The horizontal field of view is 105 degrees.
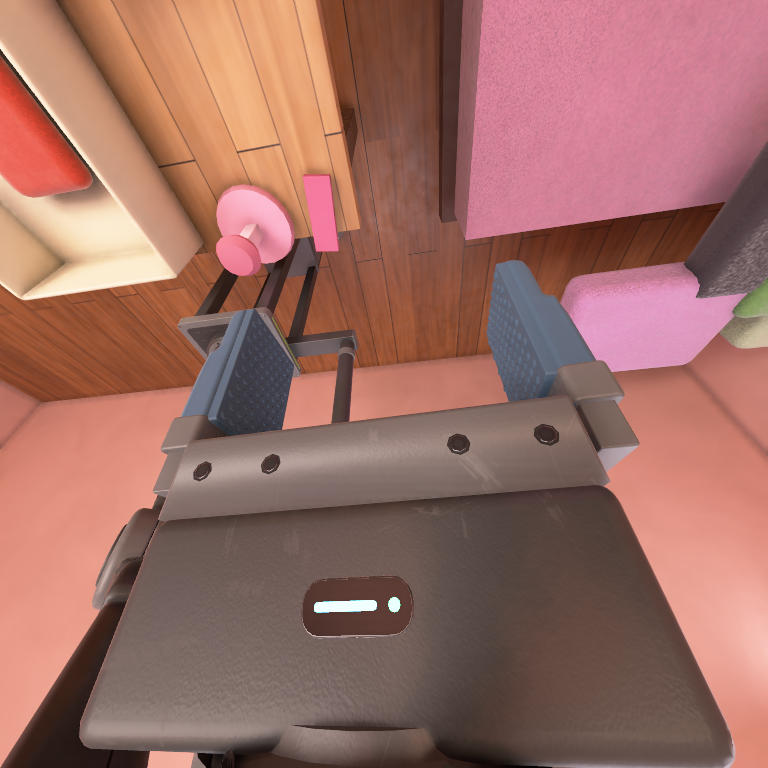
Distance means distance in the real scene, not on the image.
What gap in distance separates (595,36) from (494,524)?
41.66 inches

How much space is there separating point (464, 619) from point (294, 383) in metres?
2.06

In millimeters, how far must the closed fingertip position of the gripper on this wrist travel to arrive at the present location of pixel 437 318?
1643

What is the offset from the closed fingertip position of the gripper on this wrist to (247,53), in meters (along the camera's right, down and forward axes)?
(-0.198, -0.457, 0.301)

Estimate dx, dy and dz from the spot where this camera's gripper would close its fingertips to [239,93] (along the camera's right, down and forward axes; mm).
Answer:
(-225, -430, 333)

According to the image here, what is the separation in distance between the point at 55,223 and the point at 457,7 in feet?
3.59

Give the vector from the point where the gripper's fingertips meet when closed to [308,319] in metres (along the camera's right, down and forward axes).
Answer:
(-0.434, -0.346, 1.564)

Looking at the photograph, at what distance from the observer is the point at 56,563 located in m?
1.46

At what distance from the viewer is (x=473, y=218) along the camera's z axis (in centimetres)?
91.0

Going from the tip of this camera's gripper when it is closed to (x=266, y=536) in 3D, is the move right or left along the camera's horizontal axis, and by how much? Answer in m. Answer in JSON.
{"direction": "left", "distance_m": 0.021}

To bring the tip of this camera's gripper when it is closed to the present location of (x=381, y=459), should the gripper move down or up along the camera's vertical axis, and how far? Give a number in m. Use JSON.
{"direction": "down", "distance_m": 0.043}

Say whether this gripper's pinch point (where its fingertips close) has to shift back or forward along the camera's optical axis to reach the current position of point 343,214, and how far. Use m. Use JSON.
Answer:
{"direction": "forward", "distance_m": 0.471}

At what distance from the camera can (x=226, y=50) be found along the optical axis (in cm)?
42.7

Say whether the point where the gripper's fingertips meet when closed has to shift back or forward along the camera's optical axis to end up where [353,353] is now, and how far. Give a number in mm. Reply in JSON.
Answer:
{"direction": "forward", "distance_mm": 494}

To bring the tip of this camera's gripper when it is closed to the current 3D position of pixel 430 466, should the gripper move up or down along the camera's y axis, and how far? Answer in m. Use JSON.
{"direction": "down", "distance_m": 0.044}

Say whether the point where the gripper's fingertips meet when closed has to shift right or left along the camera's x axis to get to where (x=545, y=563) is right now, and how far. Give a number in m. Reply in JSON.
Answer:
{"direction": "right", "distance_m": 0.029}

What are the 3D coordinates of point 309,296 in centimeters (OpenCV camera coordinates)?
(-21.9, -25.8, 86.3)

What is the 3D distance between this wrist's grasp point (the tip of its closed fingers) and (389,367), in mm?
1856

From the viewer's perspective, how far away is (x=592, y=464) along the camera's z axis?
2.18 inches

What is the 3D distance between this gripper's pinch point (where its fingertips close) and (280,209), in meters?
0.58
